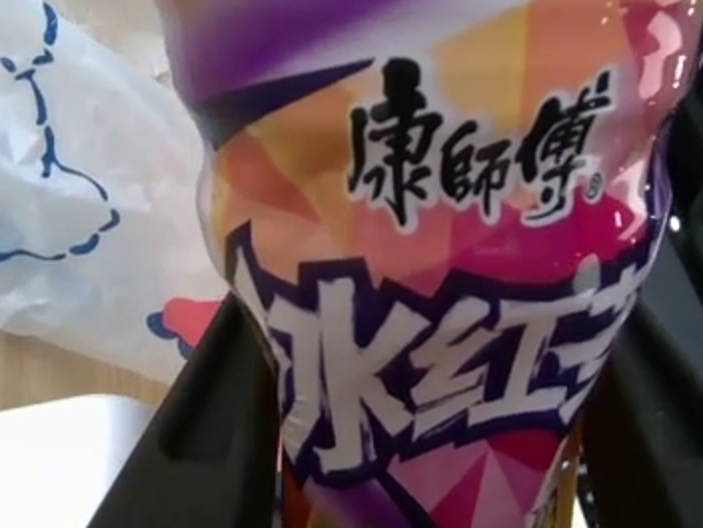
Please report the distance between the lens and the bottle located at 438,229.
Answer: approximately 6.4 centimeters
Find the difference in distance from the camera, the spot at pixel 38,41 versus the spot at pixel 598,251.
Answer: approximately 8.0 centimeters
Under 4 centimeters from the camera, the spot at pixel 384,253?
Answer: no
Estimate the distance from the camera to the spot at pixel 104,251.
Answer: approximately 17.2 centimeters
Are the camera and the spot at pixel 478,455 less than 6.1 centimeters apart?
Answer: no
In this picture, how far from the camera is the spot at pixel 338,243?
Answer: approximately 6.6 centimeters
Camera distance of the spot at pixel 624,245?
Answer: approximately 6.6 centimeters
